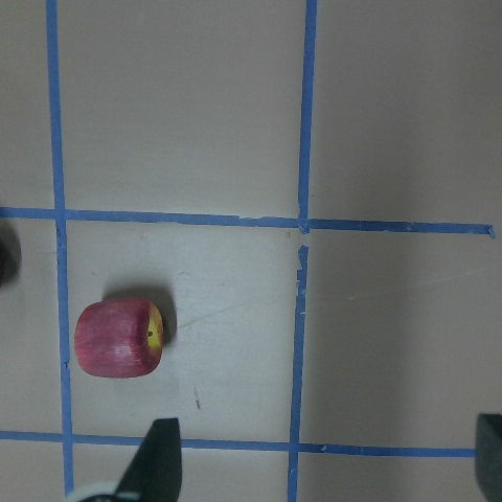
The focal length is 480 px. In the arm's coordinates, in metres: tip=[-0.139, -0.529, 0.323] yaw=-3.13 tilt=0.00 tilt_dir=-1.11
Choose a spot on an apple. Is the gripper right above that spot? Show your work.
Apple: pixel (118, 332)
Where the gripper would land: (302, 274)
Error right in the picture ≈ -0.167 m
Error up in the picture ≈ -0.039 m
Picture right, in the arm's axes = (cos(yaw), sin(yaw)) = (cos(-3.13), sin(-3.13)) = (-1.000, -0.012)
Picture up, in the arm's axes = (-sin(yaw), cos(yaw)) = (0.012, -1.000)
Move = error right · picture right + error up · picture up = -0.167 · (-1.000, -0.012) + (-0.039) · (0.012, -1.000) = (0.167, 0.041) m
New position = tip + move = (-0.139, -0.529) + (0.167, 0.041) = (0.028, -0.488) m
Length of the move = √(0.167² + 0.041²) = 0.172 m
Lined up (within 0.02 m)? 0.172 ≥ 0.02, so no
